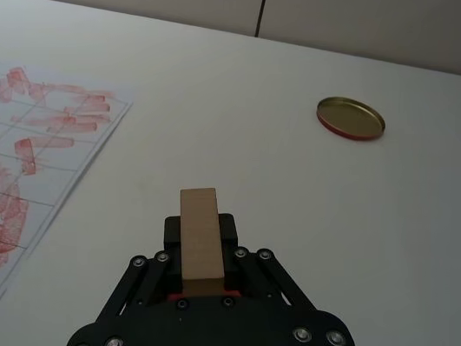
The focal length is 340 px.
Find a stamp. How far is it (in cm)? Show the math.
Pixel: (200, 231)
Opposite edges: (180, 243), (221, 241)
Size in the image = √((221 − 180)² + (243 − 241)²) = 41 px
Physical size ≈ 1.8 cm
Depth = focal length × physical size ÷ size in the image = 340 × 1.8 ÷ 41 = 14.9 cm
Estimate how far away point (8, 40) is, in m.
0.40
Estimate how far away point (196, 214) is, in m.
0.16
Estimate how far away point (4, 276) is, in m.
0.19
